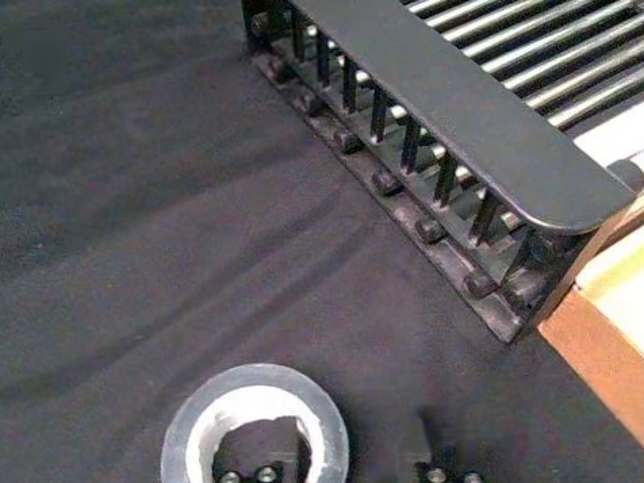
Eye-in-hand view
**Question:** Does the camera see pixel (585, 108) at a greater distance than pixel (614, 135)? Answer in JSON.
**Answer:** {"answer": true}

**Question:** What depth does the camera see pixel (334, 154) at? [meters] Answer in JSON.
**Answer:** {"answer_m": 0.271}

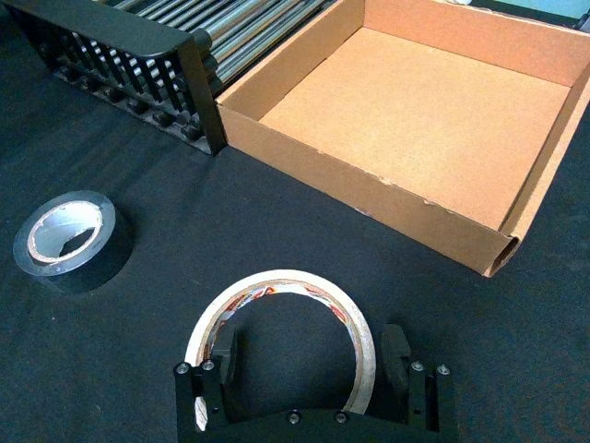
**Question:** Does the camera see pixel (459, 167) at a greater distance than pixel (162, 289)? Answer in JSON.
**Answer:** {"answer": true}

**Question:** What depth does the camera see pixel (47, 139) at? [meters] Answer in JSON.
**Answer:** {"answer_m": 0.295}

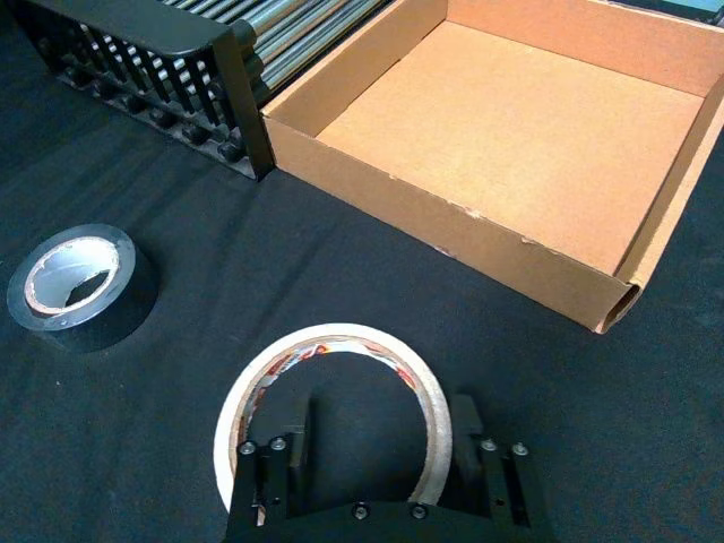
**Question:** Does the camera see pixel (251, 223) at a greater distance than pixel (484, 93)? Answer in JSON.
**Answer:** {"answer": false}

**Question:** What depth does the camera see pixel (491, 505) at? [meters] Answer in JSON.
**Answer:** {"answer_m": 0.137}

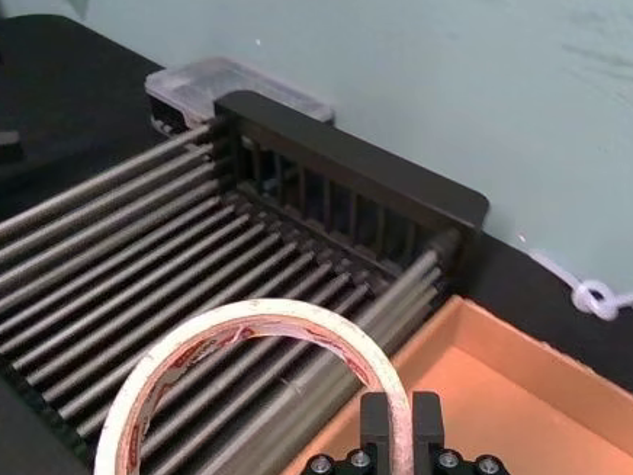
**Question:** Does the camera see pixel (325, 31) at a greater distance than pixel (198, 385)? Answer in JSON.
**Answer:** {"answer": true}

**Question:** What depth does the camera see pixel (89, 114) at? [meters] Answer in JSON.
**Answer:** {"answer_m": 0.592}

